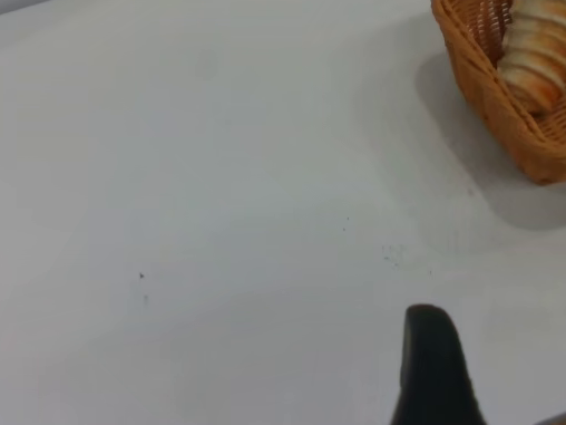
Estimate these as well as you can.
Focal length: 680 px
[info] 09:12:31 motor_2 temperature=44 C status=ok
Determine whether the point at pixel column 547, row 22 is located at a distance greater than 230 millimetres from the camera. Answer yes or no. yes
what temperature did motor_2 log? 44 C
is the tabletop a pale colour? yes, it's pale
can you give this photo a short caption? bread in a woven basket on a table
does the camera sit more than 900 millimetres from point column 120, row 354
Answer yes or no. no
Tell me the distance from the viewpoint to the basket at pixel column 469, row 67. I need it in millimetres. The camera is separated from the basket at pixel column 469, row 67 by 504 millimetres.
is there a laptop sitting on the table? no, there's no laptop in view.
